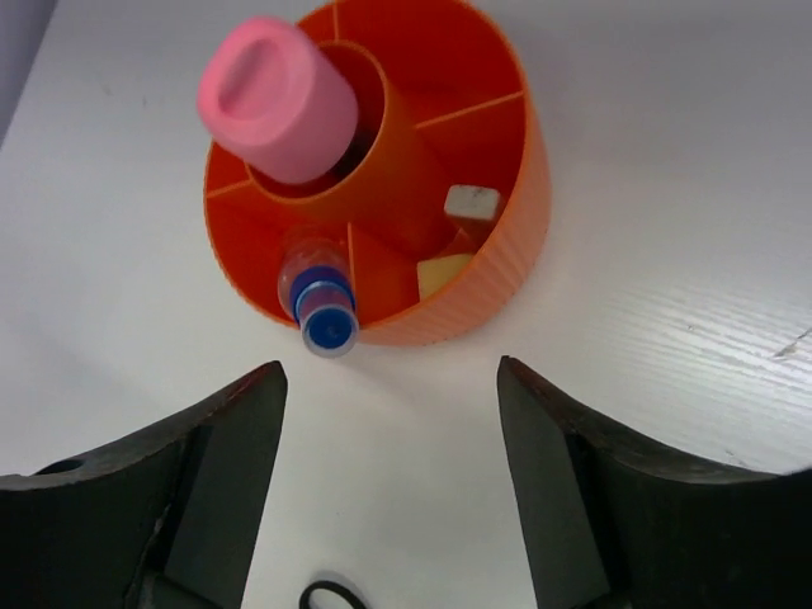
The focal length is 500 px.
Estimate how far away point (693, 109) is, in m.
0.246
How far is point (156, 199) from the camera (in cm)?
38.0
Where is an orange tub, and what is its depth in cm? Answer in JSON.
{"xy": [435, 75], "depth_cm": 24.8}
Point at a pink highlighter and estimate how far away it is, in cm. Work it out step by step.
Location: (277, 107)
Edges: (213, 56), (349, 146)
Size in pixels = sqrt((349 - 213)^2 + (146 - 56)^2) = 163 px
True size ≈ 4.7 cm
Distance from the camera = focal length * true size / size in pixels = 500 * 4.7 / 163 = 14.4 cm
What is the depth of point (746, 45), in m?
0.242
